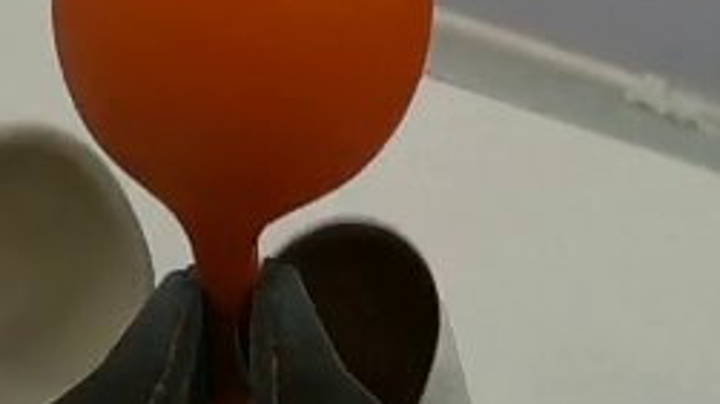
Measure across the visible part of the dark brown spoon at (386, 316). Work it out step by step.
Real size ≈ 2.6 cm
Endpoints: (326, 224), (428, 380)
Apparent size = √((428 - 326)² + (380 - 224)²) = 186 px
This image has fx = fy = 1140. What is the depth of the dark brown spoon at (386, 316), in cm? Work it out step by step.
Depth = focal length · real size / apparent size = 1140 · 2.6 / 186 = 15.9 cm
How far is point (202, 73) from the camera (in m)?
0.115
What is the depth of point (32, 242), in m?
0.173
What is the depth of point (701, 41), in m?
0.418
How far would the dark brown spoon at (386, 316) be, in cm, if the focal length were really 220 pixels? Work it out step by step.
Depth = focal length · real size / apparent size = 220 · 2.6 / 186 = 3.1 cm
